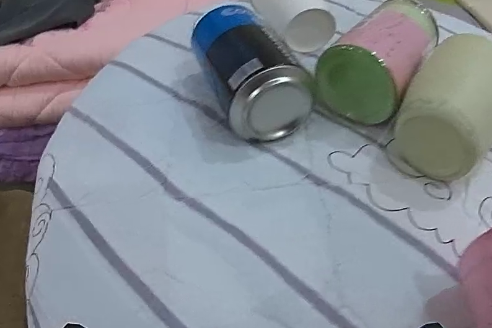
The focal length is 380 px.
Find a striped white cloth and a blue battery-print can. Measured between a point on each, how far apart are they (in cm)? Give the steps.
Striped white cloth: pixel (250, 291), depth ≈ 19.7 cm
Blue battery-print can: pixel (264, 90), depth ≈ 23.0 cm
Offset in the image plane ≈ 11.8 cm
Depth offset = 23.0 − 19.7 = 3.3 cm
Total distance = √(offset in the image plane² + depth offset²) = √(11.8² + 3.3²) = 12.3 cm
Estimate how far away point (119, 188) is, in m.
0.245
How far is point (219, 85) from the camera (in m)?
0.253
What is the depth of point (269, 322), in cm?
18.6
